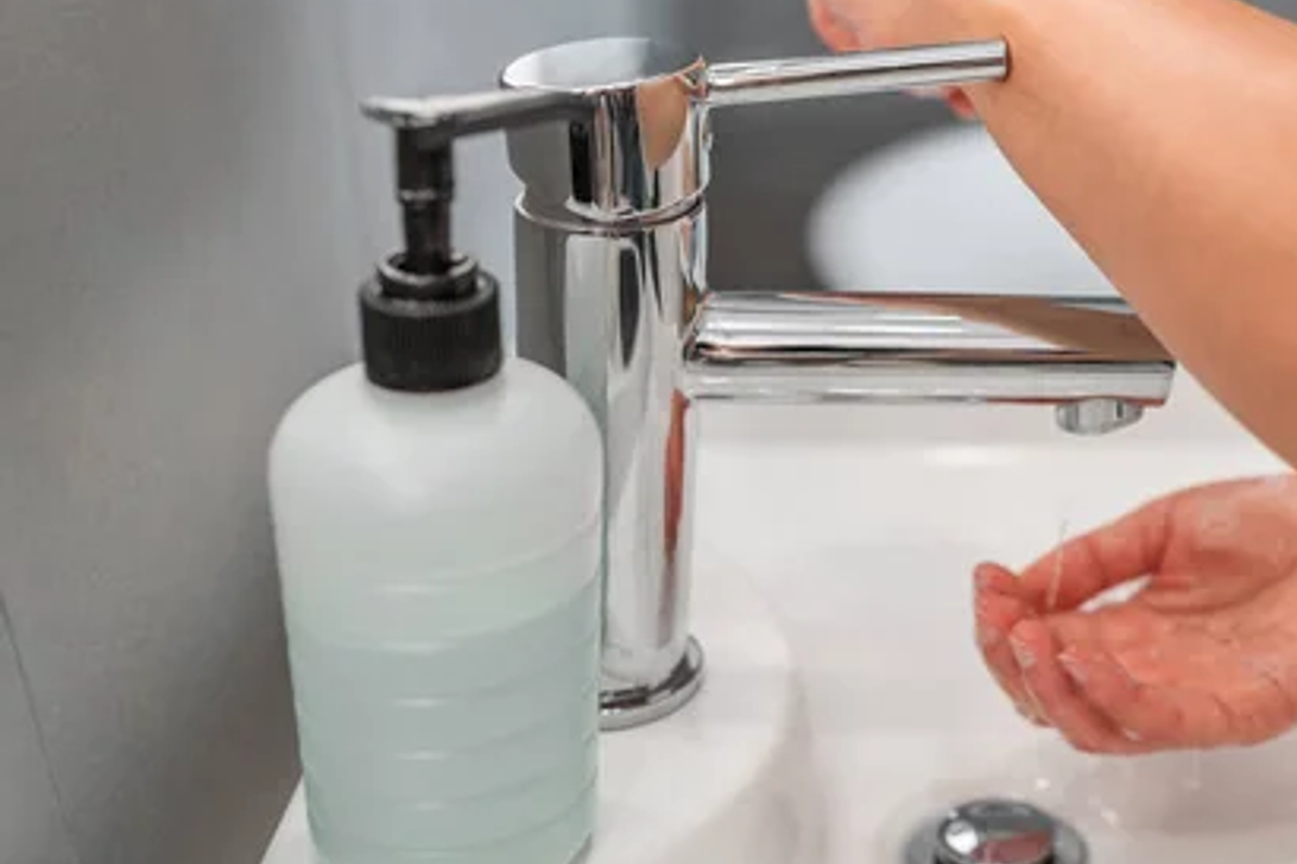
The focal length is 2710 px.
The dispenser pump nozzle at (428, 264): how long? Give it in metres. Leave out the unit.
0.070
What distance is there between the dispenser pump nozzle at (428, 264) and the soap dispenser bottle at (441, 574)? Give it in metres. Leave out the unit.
0.081
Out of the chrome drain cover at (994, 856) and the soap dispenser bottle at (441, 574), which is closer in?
soap dispenser bottle
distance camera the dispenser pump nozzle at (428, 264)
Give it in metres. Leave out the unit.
0.636
